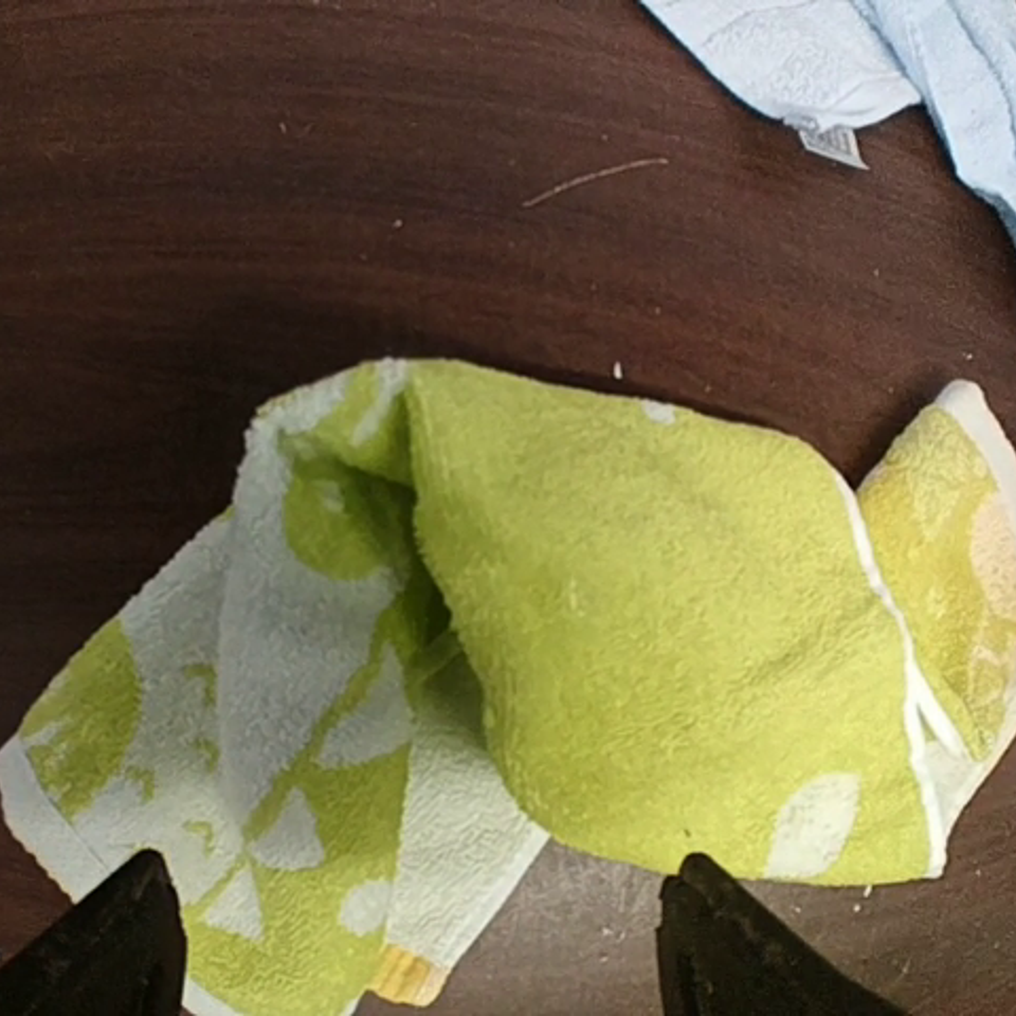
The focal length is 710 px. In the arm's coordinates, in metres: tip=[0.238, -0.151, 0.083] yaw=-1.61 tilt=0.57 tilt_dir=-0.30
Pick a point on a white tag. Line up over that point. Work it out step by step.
White tag: at (845, 149)
Going straight down, the gripper lands at: (381, 804)
Gap right in the picture ≈ 0.173 m
Gap up in the picture ≈ 0.209 m
Picture right, in the arm's axes = (cos(yaw), sin(yaw)) = (cos(-1.61), sin(-1.61)) = (-0.039, -0.999)
Picture up, in the arm's axes = (-sin(yaw), cos(yaw)) = (0.999, -0.039)
Move = gap right × picture right + gap up × picture up = 0.173 × (-0.039, -0.999) + 0.209 × (0.999, -0.039) = (0.202, -0.181) m
New position = tip + move = (0.238, -0.151) + (0.202, -0.181) = (0.440, -0.332) m
Distance to move = √(0.202² + (-0.181)²) = 0.271 m
Lined up already (within 0.02 m)? 0.271 ≥ 0.02, so no
